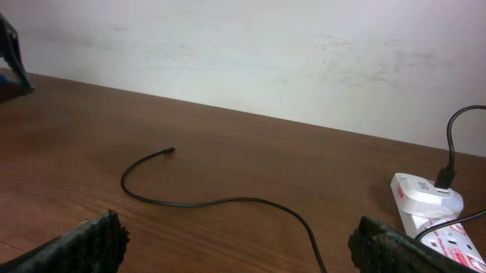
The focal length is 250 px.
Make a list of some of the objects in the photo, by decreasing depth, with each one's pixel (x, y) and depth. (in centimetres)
1. white power strip: [410, 192]; 31.7 cm
2. black cable: [446, 176]; 31.5 cm
3. black plastic part: [446, 176]; 31.5 cm

